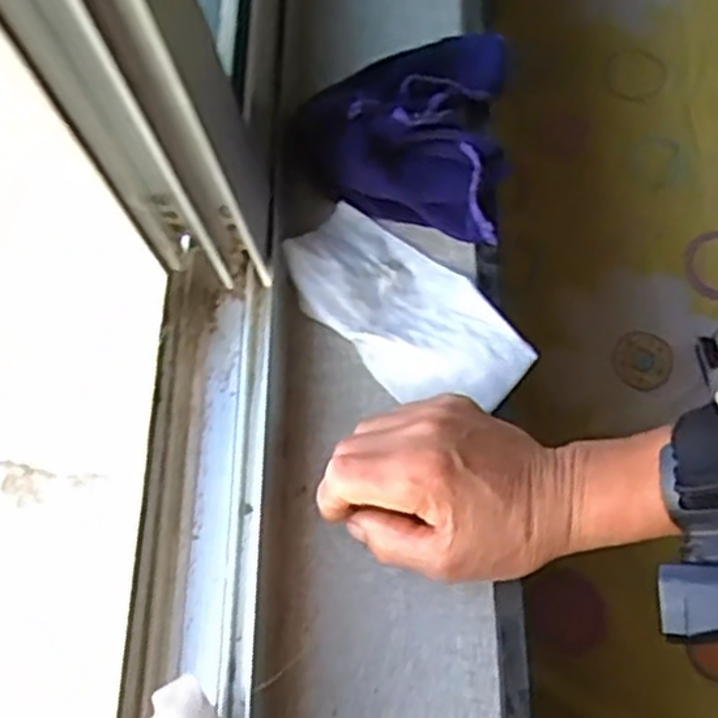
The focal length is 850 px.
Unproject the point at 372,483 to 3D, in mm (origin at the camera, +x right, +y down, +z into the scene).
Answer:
(6, 55, 371)

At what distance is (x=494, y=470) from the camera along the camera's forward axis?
0.376 meters

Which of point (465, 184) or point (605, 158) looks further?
point (605, 158)

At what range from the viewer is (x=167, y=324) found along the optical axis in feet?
1.454

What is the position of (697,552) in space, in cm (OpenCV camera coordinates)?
(14.7, 8.4, 35.9)

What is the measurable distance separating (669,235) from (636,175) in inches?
3.16

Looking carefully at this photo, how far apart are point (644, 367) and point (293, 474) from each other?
0.502m

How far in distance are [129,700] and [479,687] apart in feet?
0.520

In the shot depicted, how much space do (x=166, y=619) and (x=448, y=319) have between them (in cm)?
20.9

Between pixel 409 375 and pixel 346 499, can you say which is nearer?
pixel 346 499

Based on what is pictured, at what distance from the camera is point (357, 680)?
393mm

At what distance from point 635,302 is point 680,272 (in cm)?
6.3

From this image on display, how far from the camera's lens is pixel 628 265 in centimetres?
86.6

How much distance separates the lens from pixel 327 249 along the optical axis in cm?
47.4

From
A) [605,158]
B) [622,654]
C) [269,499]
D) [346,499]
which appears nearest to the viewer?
[346,499]

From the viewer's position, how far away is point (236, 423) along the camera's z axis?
1.446 feet

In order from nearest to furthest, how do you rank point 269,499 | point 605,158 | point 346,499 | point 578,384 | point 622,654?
point 346,499 < point 269,499 < point 622,654 < point 578,384 < point 605,158

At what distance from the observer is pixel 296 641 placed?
403mm

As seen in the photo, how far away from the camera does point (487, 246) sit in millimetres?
481

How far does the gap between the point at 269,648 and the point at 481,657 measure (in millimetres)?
100

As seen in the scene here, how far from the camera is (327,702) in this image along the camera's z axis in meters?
0.389

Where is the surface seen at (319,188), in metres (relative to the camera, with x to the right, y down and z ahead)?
(-0.023, -0.100, 0.504)

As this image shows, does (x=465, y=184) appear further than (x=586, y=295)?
No
